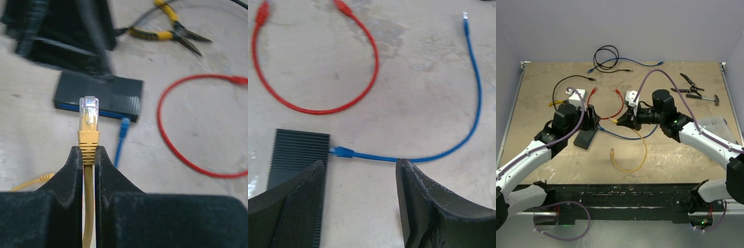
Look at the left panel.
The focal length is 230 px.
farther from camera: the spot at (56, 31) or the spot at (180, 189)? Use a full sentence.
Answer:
Of the spot at (56, 31) and the spot at (180, 189), the camera is farther from the spot at (180, 189).
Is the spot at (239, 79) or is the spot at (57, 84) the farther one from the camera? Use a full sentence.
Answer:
In terms of distance to the camera, between the spot at (239, 79) and the spot at (57, 84) the larger belongs to the spot at (239, 79).
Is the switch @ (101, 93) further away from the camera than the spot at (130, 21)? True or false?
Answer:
false
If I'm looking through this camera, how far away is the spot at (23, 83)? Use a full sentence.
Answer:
In camera coordinates, the spot at (23, 83) has a depth of 37.9 cm.
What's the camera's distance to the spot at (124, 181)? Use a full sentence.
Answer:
In this image, the depth of the spot at (124, 181) is roughly 8.8 cm.
